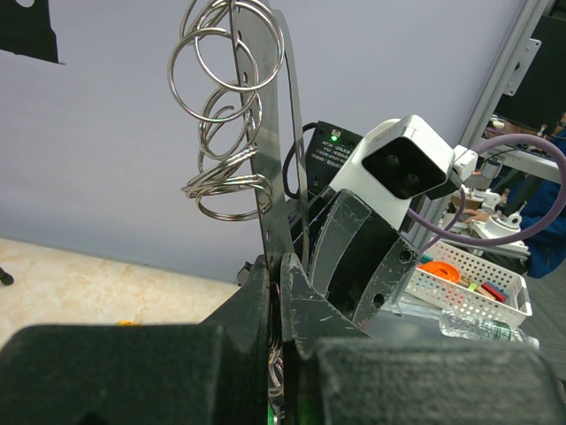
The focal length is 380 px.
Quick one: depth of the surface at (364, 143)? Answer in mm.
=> 255 mm
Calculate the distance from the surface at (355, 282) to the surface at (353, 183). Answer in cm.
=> 6.2 cm
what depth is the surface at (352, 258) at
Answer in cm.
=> 24.3 cm
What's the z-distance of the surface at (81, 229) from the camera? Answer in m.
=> 0.854 m
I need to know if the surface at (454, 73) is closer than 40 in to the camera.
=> yep
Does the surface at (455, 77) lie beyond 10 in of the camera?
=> yep
